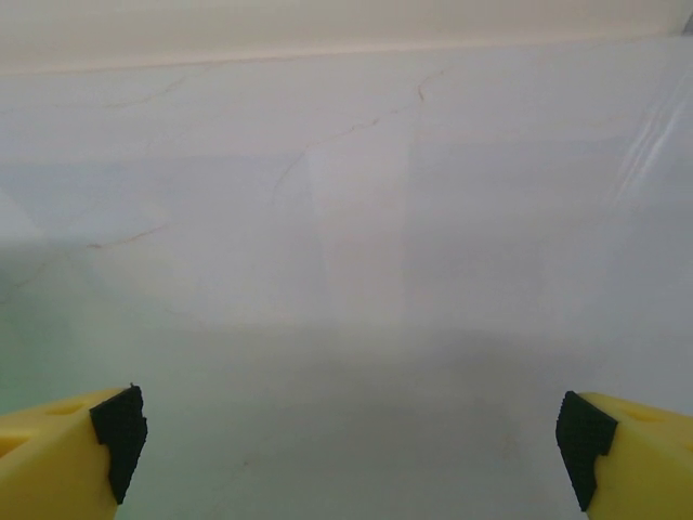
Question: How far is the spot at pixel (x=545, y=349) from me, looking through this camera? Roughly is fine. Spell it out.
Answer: Nineteen centimetres

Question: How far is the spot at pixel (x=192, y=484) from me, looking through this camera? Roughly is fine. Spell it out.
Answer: Sixteen centimetres

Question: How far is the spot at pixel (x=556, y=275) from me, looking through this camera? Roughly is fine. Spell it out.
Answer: Twenty-one centimetres

